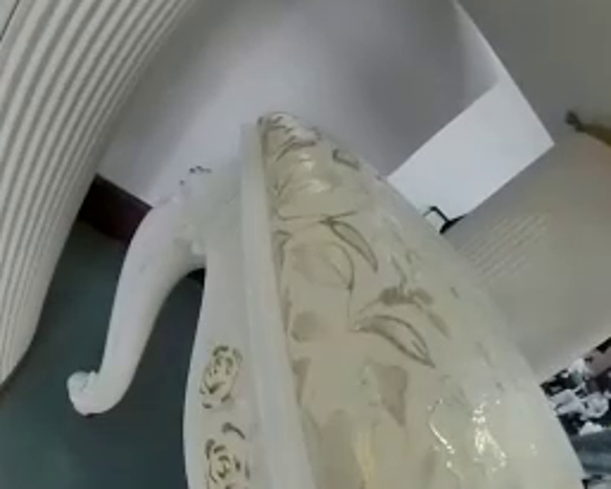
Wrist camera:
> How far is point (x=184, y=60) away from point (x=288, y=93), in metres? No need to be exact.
0.23 m.
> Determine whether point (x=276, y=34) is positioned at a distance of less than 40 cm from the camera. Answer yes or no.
No.
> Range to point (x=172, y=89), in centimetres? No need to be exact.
79 cm.
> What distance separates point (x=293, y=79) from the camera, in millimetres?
809 mm.
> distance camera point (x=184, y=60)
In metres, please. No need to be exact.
0.76 m.
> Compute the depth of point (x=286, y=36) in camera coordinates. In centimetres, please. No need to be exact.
75 cm.
